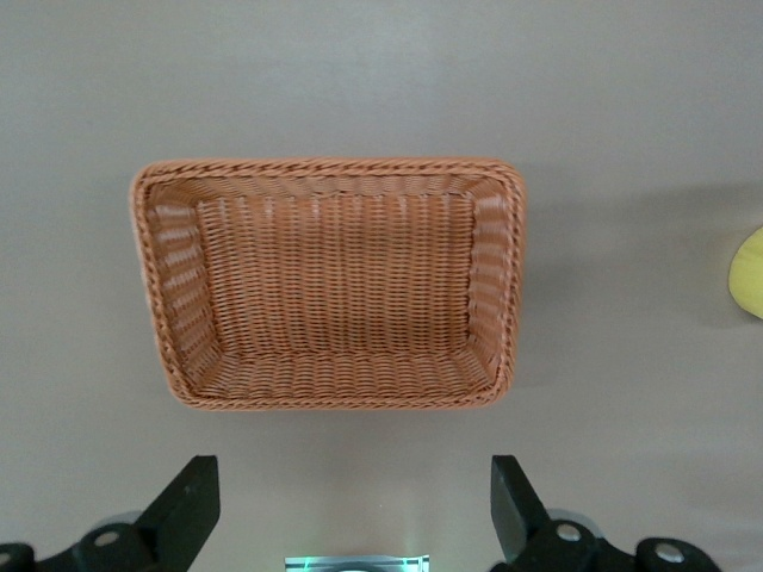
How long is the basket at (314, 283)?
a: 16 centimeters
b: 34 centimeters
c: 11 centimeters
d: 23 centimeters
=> b
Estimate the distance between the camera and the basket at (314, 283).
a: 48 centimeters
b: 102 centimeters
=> a
